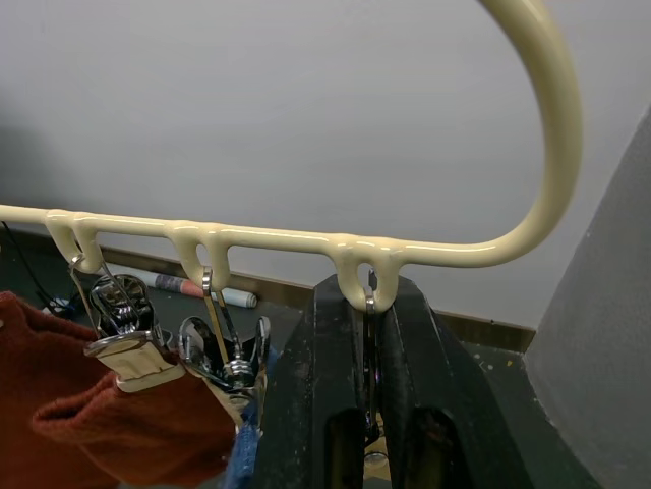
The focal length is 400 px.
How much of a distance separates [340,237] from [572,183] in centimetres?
4.3

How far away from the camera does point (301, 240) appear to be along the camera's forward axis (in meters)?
0.083

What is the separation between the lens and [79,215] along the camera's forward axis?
0.320ft

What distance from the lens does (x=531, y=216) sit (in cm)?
7.0

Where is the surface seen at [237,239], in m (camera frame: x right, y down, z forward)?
(-0.019, -0.001, 0.087)

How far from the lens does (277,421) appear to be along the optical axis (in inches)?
2.36

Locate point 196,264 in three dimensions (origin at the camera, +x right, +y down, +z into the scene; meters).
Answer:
(-0.031, 0.005, 0.094)

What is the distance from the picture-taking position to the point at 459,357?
0.068m

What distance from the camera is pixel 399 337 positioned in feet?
0.234

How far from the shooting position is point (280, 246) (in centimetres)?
8.5

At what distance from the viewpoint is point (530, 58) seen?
6.4cm

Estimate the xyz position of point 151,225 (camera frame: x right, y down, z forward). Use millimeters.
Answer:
(-40, -4, 91)

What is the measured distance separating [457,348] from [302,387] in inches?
1.10

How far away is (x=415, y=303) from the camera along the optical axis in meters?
0.079
